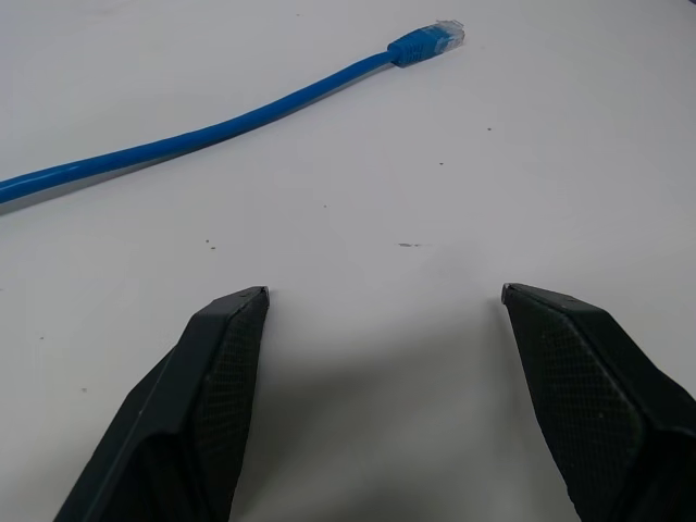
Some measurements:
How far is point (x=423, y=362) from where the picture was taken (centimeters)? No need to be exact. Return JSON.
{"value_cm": 10}

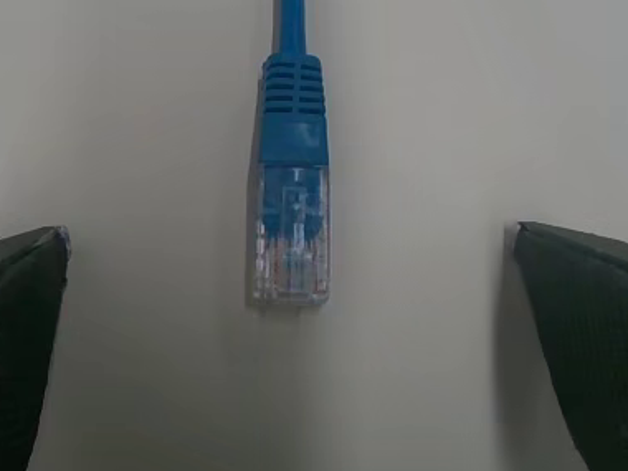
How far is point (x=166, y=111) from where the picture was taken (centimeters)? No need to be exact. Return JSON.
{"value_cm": 11}

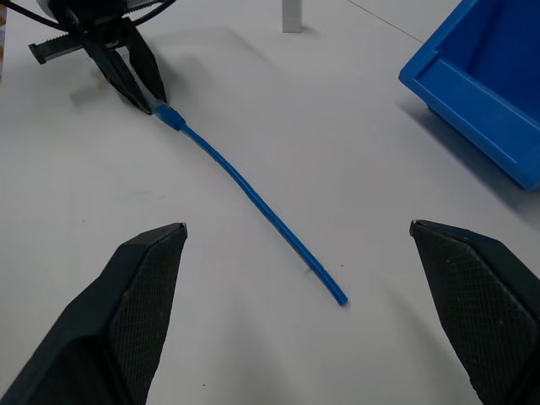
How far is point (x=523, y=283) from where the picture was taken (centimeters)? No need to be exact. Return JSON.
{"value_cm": 6}

